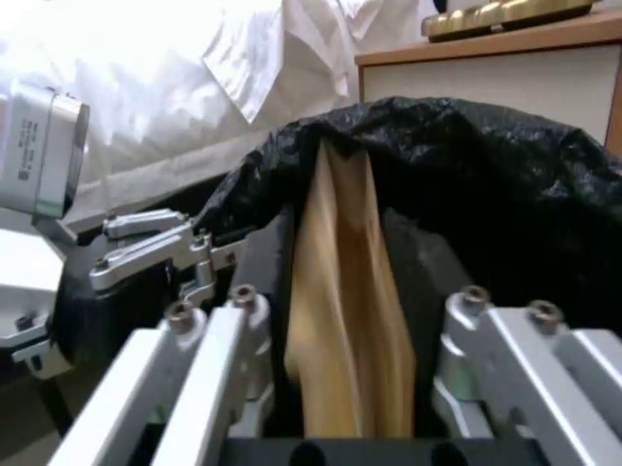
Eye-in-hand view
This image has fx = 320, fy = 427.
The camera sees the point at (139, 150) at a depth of 18.7 inches.
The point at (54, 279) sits 5.7 inches from the camera.
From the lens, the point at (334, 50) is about 20.9 inches away.
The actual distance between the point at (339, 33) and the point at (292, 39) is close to 4.7 inches.
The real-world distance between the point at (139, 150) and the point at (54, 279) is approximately 14.7 inches.
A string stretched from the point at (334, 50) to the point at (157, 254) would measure 18.0 inches.
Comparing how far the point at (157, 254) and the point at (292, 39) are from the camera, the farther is the point at (292, 39).
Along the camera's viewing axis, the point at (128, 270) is 5.8 inches out.
